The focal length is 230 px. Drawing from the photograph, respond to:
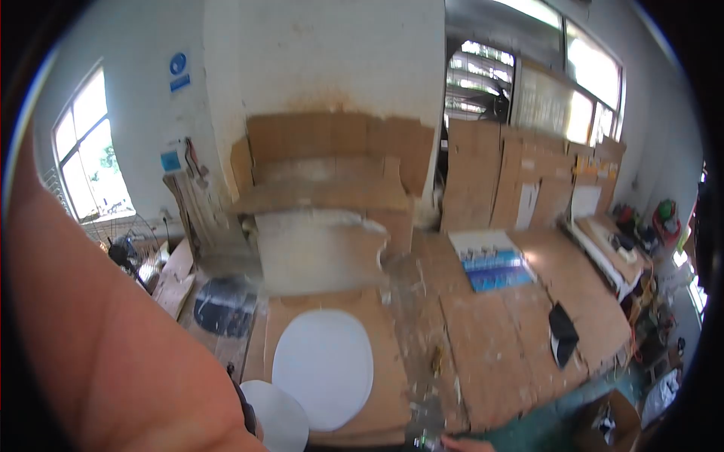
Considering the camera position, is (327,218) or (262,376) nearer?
(262,376)

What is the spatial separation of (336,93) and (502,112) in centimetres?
115.3

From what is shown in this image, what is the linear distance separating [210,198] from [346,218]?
2.256 feet

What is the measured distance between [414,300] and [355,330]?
0.319 m

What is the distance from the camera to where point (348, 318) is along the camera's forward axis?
0.895 m

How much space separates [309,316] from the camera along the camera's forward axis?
0.893 m

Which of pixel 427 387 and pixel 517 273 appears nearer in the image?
pixel 427 387

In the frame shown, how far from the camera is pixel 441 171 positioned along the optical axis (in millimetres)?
1285

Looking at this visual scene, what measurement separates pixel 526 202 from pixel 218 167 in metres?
1.863

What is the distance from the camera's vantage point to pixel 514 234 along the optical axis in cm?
143.0

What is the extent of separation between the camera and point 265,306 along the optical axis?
92.2 cm

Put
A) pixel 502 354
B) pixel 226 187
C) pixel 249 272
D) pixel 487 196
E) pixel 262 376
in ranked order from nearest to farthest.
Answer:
pixel 262 376, pixel 502 354, pixel 226 187, pixel 249 272, pixel 487 196

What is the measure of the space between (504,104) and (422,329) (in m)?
1.520

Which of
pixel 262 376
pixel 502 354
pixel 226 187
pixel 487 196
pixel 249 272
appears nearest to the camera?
pixel 262 376

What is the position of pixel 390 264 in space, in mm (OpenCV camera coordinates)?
(152, 153, 1163)

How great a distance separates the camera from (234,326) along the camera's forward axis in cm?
85.5

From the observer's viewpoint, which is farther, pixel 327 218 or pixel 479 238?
pixel 479 238

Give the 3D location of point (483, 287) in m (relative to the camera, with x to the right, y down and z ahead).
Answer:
(0.632, 0.276, 1.046)

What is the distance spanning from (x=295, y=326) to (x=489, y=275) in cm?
102.2

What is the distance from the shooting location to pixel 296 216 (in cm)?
96.8

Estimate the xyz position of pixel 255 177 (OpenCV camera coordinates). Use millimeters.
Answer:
(-600, -324, 1190)

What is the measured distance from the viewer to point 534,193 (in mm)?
1280

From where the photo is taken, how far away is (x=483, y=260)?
1.200 meters
